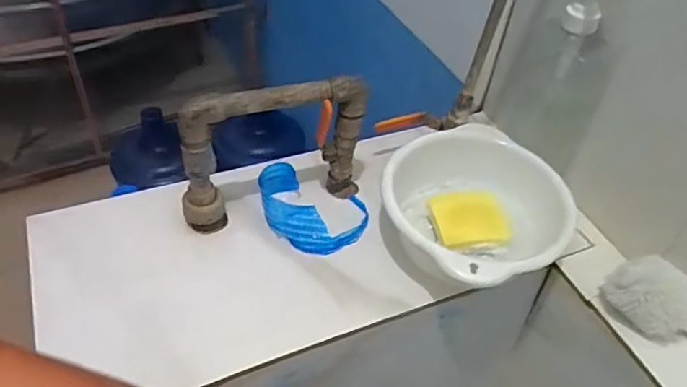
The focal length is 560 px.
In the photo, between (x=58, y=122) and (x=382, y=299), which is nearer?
(x=382, y=299)

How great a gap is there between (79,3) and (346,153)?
1.30 m

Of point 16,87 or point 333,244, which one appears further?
point 16,87

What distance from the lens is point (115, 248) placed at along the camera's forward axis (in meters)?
0.61

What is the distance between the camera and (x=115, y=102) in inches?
80.33

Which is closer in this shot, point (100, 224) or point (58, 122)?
point (100, 224)

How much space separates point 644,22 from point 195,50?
170.5 centimetres

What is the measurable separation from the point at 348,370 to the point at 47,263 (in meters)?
0.34

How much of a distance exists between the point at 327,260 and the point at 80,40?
1222mm

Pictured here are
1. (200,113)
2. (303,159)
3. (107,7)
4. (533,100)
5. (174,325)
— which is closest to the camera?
(200,113)

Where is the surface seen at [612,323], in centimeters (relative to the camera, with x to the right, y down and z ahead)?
(28.0, 13.5, 58.1)

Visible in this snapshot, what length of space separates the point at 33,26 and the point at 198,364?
4.458 feet

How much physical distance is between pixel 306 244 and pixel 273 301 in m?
0.07

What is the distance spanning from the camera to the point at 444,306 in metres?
0.60

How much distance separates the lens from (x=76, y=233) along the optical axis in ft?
2.01

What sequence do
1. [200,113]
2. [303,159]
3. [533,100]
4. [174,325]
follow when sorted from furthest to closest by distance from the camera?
[303,159]
[533,100]
[174,325]
[200,113]

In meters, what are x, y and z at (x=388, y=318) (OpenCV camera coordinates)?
(0.046, 0.129, 0.574)

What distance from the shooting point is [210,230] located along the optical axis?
0.63 metres

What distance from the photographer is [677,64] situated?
0.55 m

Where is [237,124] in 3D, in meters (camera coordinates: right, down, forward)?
(-0.264, -0.171, 1.383)

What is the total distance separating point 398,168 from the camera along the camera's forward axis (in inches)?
25.43

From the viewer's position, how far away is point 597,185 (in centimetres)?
63.3

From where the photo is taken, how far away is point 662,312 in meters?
0.55
